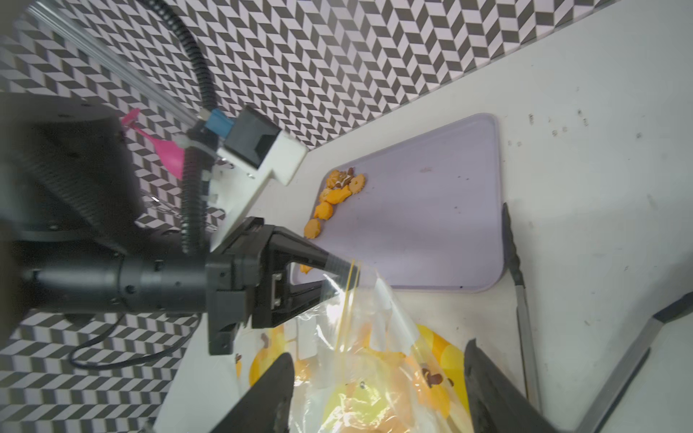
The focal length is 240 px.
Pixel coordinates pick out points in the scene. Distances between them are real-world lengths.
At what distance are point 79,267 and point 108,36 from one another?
0.725 m

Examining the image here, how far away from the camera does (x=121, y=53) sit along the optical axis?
601 mm

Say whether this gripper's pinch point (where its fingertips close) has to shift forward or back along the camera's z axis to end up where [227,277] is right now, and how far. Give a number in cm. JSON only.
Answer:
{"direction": "forward", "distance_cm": 5.6}

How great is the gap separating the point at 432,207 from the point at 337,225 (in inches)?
6.92

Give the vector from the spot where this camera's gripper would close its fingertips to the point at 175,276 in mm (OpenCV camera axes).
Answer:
(-123, -16, 69)

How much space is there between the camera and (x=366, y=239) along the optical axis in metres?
0.393

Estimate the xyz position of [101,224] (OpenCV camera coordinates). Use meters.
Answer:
(-0.154, 0.001, 0.146)

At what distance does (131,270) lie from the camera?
0.525 feet

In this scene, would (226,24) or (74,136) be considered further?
(226,24)

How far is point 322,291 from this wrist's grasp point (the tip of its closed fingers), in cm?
11.5

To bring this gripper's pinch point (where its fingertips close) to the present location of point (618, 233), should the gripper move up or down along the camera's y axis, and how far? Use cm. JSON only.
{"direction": "up", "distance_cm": 4.1}

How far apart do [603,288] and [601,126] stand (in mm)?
180

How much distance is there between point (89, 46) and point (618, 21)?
1.021 m

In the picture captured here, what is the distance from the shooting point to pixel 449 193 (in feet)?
1.136

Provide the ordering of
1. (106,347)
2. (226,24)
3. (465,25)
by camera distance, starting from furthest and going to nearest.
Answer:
(106,347) → (226,24) → (465,25)

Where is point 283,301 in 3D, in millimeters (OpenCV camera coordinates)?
(-59, 59, 196)

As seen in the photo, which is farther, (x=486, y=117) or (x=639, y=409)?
(x=486, y=117)

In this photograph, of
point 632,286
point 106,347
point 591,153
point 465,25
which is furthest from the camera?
point 106,347

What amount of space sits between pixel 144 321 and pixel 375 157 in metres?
0.705

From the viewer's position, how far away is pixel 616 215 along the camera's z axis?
23.3cm

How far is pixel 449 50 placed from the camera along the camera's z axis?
1.502 feet

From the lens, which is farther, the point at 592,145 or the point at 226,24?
the point at 226,24

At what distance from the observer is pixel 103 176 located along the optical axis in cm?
14.0

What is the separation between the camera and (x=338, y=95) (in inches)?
23.09

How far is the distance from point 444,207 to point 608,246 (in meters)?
0.165

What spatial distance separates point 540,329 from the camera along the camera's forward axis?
0.226m

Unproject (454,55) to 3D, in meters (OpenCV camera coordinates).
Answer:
(0.187, -0.296, 0.462)
